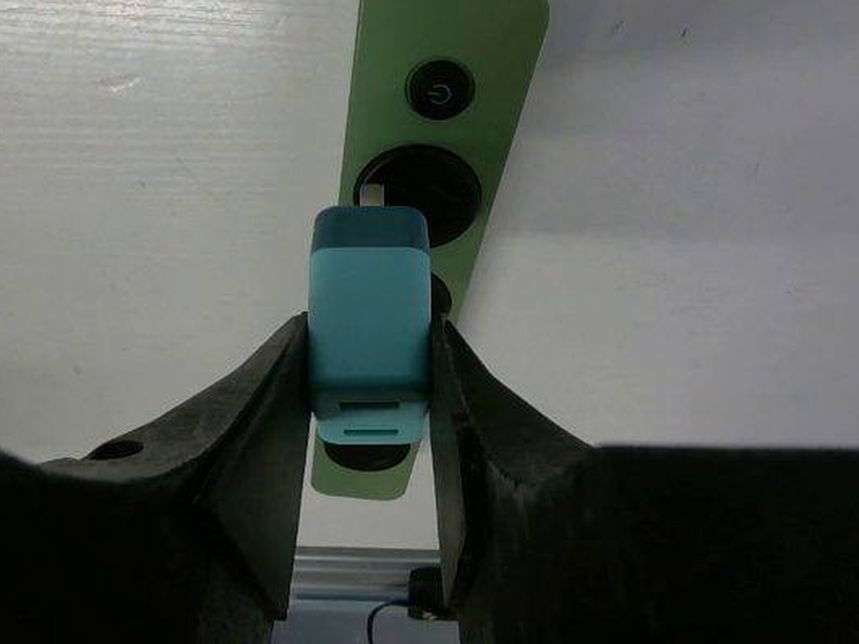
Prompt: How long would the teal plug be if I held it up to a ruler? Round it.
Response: The overall length of the teal plug works out to 5 centimetres.

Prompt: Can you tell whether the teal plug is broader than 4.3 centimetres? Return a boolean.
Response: false

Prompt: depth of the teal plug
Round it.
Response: The teal plug appears at a camera distance of 13 centimetres.

